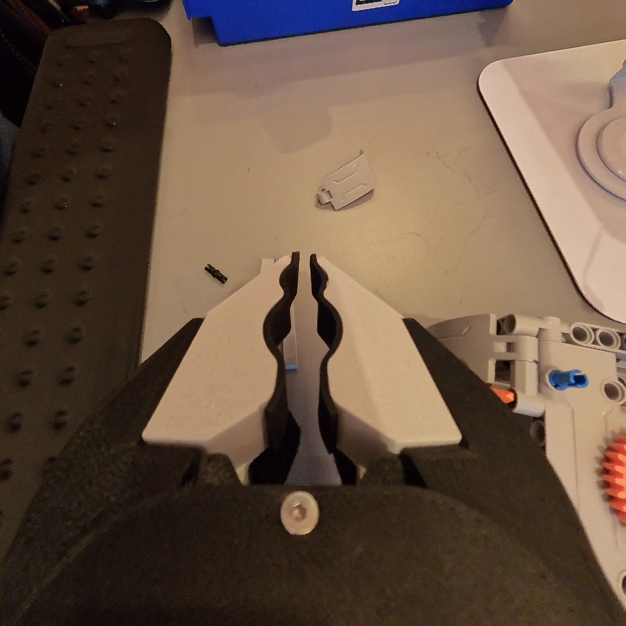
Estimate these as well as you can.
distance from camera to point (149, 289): 20.9 centimetres
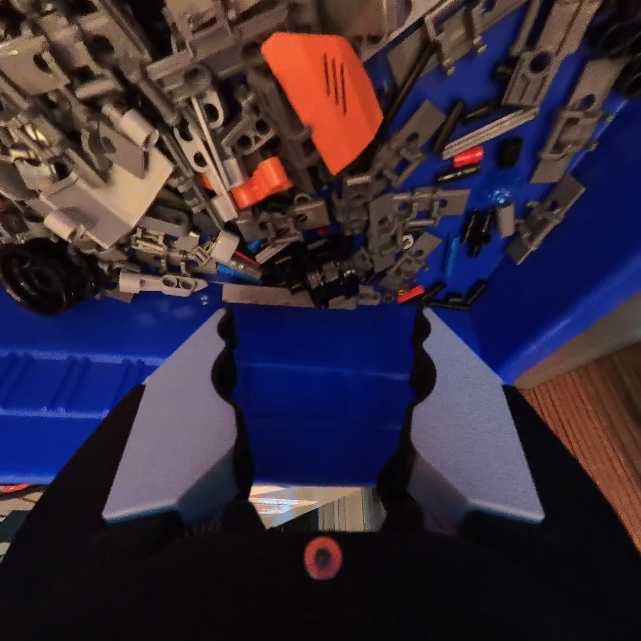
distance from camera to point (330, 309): 17.7 centimetres
